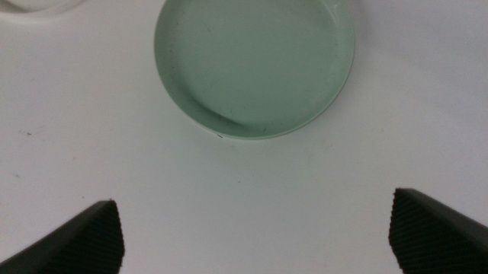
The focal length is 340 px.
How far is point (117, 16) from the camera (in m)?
0.35
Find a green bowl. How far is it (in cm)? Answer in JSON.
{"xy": [255, 65], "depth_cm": 32.7}
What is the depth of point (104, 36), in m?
0.34
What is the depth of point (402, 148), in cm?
30.5
